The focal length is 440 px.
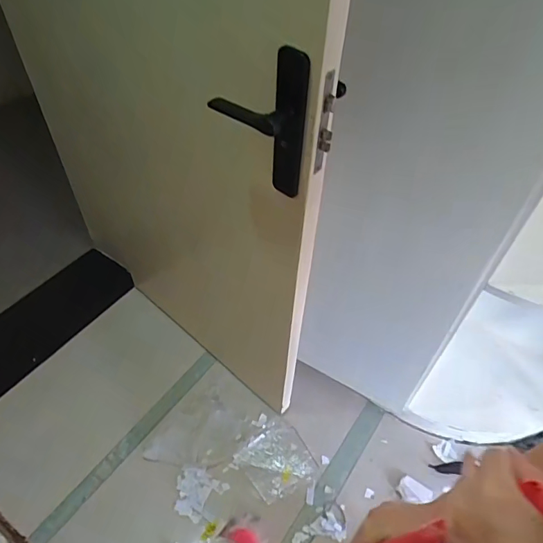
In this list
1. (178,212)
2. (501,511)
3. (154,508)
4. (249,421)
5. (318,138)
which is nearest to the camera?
(501,511)

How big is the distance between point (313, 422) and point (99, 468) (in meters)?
0.63

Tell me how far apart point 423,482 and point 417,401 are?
0.22 metres

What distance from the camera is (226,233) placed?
0.95 m

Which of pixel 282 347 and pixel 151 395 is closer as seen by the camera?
pixel 282 347

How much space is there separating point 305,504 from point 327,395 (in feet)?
1.01

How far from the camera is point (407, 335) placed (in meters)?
1.01

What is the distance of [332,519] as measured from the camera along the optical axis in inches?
45.41

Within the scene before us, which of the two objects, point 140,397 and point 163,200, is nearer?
point 163,200

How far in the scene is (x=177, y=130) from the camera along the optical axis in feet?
2.84

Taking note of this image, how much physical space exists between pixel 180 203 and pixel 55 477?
0.87 meters

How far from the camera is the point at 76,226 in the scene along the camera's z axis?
205.0 centimetres

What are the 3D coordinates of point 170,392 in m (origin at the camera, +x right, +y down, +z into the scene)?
(-0.322, 0.386, 1.396)

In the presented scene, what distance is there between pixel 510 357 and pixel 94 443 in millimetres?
1272

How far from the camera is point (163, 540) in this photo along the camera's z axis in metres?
1.13

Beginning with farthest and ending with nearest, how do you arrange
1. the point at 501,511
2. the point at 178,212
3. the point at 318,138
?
1. the point at 178,212
2. the point at 318,138
3. the point at 501,511

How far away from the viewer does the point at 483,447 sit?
1.28 meters

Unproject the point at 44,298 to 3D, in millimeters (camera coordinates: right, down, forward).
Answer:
(-768, 93, 1478)

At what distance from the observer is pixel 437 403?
1.27 metres

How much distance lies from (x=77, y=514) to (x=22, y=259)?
2.655 feet

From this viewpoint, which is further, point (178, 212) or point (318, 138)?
point (178, 212)

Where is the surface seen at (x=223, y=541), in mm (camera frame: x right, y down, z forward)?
(-121, 678, 1095)

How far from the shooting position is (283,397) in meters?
1.28
